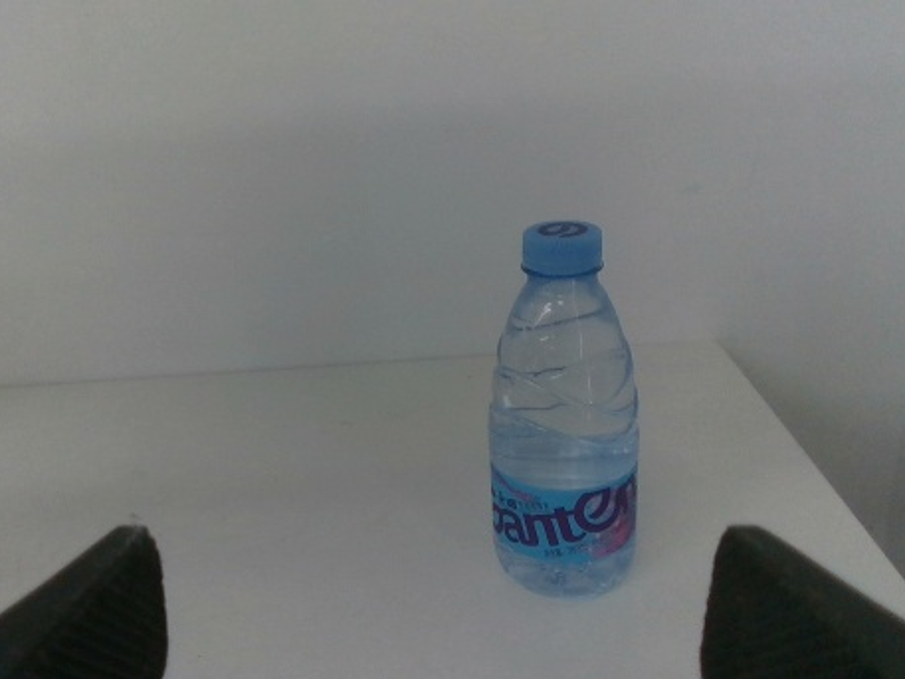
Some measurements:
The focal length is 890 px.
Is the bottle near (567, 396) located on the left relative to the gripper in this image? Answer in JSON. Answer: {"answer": false}
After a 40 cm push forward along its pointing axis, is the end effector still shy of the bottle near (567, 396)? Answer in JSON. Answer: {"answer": false}
